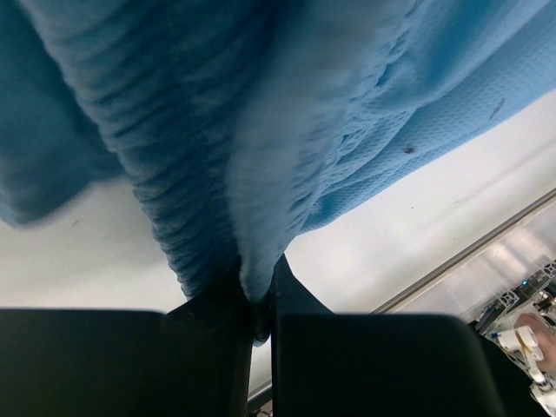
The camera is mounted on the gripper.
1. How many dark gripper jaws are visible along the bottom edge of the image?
There are two dark gripper jaws visible.
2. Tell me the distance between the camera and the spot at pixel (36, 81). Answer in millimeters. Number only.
70
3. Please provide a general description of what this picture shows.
A blue textured fabric is held between the dark jaws of a gripper above a white surface, with part of a cluttered area visible at the lower right.
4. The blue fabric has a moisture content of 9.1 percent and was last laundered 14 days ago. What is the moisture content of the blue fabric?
The moisture content of the blue fabric is 9.1 percent.
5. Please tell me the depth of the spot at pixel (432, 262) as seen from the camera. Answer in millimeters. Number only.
342
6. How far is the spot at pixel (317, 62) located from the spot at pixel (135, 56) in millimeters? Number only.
39
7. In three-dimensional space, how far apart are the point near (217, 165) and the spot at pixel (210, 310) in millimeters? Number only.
39
